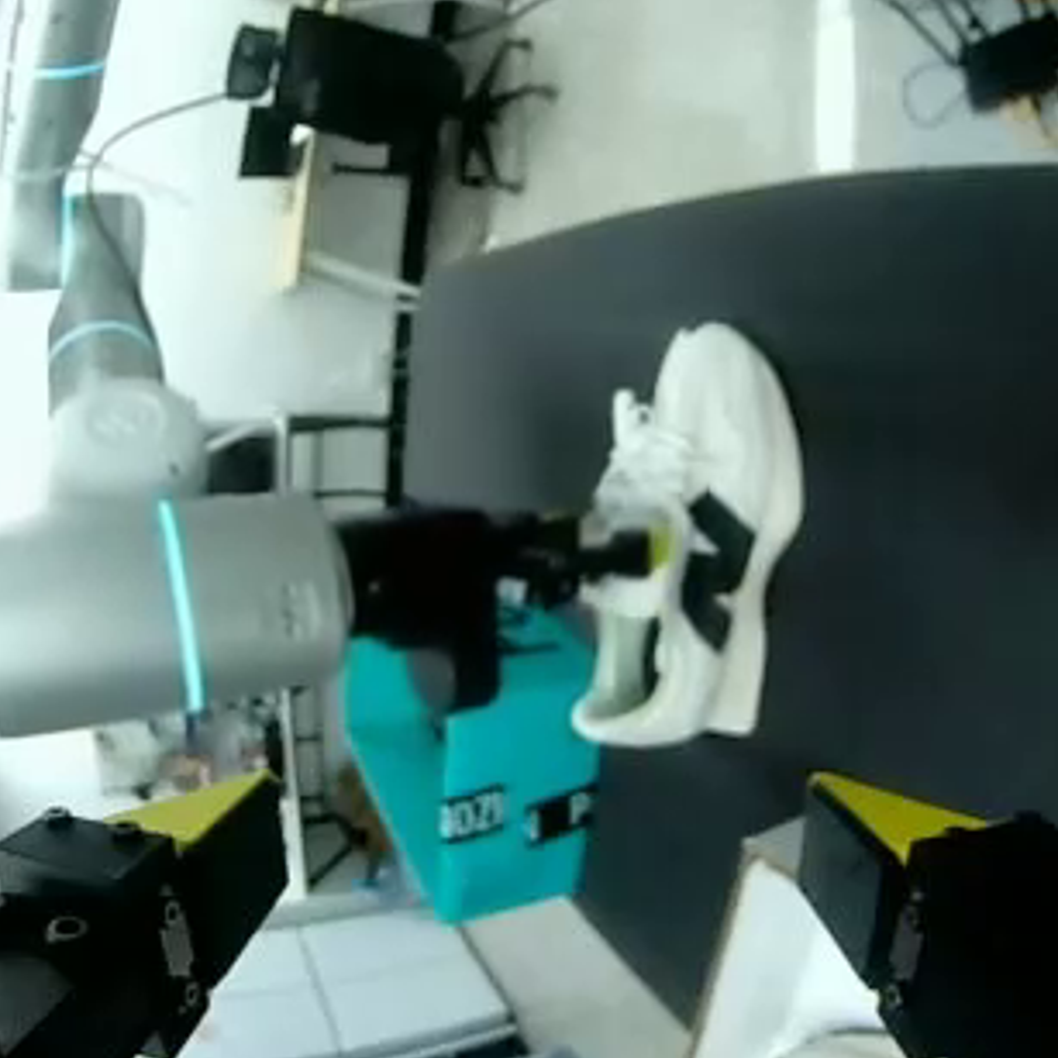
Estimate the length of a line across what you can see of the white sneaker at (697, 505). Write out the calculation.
Actual size ≈ 27.2 cm
Edge pixels: (673, 741), (716, 326)
Size in the image = √((716 - 673)² + (741 - 326)²) = 417 px
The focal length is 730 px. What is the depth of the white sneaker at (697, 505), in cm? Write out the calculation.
Depth = focal length × actual size / size in the image = 730 × 27.2 / 417 = 47.6 cm
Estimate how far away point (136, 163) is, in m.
2.562
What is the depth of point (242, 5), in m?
2.599
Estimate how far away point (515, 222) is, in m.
2.475
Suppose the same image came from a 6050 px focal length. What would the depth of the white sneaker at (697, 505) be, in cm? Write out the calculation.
Depth = focal length × actual size / size in the image = 6050 × 27.2 / 417 = 394.6 cm
